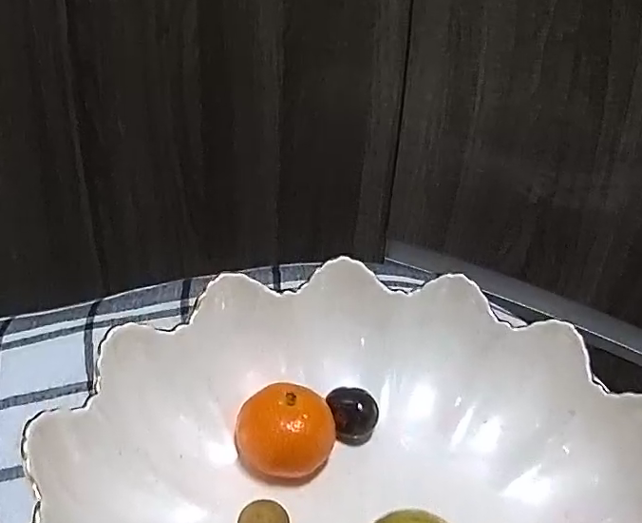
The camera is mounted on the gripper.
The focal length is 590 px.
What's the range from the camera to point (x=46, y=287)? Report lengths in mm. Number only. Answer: 673
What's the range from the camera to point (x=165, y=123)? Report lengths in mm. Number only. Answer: 615
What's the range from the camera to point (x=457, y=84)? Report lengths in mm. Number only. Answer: 484
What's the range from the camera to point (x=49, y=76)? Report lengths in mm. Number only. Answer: 598
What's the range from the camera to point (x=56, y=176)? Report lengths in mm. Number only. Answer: 649
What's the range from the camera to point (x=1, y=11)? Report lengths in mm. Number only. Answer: 504
